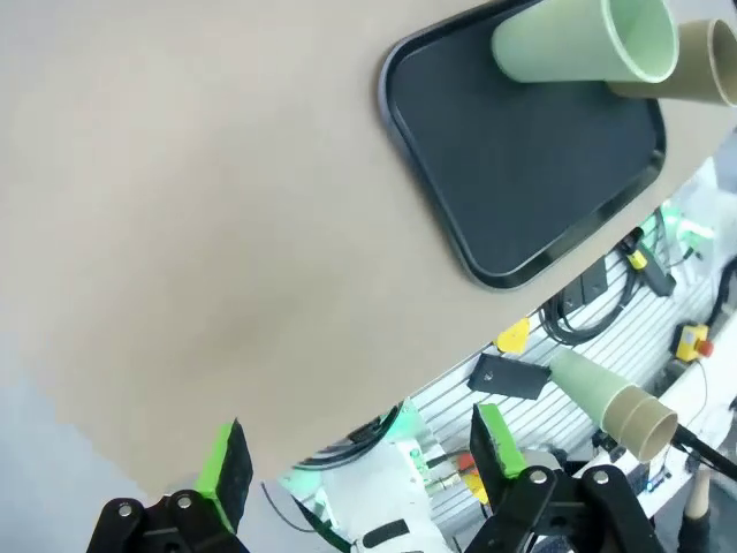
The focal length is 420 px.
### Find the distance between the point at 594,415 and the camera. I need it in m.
0.543 metres

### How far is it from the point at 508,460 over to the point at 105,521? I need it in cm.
11.0 centimetres

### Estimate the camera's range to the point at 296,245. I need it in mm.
350 millimetres

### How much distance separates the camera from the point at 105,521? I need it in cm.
7.9 centimetres

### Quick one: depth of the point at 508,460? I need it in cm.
10.5 centimetres

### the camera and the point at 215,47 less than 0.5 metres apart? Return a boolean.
true

